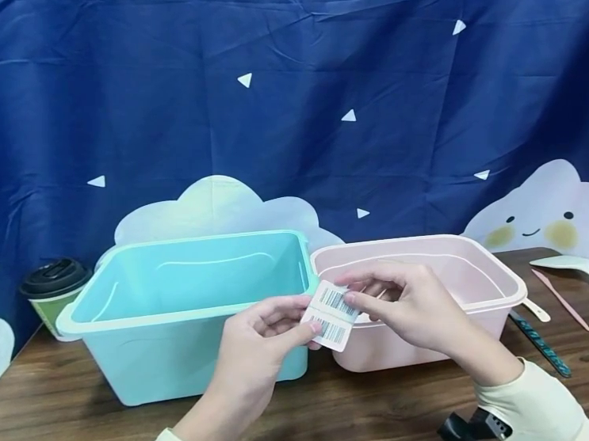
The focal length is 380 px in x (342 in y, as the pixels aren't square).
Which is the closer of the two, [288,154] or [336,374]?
[336,374]

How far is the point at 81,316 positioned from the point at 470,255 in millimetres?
550

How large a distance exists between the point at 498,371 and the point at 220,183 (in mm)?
495

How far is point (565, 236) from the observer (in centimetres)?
74.8

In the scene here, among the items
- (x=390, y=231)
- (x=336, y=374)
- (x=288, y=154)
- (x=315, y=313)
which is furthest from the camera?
(x=390, y=231)

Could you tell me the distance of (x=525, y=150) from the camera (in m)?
0.61

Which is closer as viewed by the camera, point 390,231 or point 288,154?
point 288,154

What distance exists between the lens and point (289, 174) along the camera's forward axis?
663 mm

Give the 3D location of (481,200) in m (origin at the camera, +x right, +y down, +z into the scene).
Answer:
(0.350, -0.042, 0.672)

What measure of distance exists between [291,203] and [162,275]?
24.6 cm

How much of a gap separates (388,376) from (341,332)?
208 mm

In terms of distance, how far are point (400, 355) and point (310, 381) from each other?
0.432 ft

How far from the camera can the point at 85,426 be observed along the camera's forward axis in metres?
0.51

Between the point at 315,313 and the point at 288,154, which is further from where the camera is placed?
the point at 288,154

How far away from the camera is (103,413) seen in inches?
20.68

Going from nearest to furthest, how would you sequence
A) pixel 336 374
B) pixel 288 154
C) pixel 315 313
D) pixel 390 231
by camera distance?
pixel 315 313
pixel 336 374
pixel 288 154
pixel 390 231

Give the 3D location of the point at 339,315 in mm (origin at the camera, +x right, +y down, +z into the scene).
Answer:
(45, 106, 377)

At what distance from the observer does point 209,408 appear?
1.027 feet

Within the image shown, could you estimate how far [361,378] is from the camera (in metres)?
0.53

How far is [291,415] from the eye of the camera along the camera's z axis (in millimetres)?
469

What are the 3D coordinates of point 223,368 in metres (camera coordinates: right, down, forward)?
(-0.058, 0.138, 0.330)

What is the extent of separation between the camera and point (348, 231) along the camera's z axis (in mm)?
733

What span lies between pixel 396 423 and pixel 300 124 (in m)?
0.49
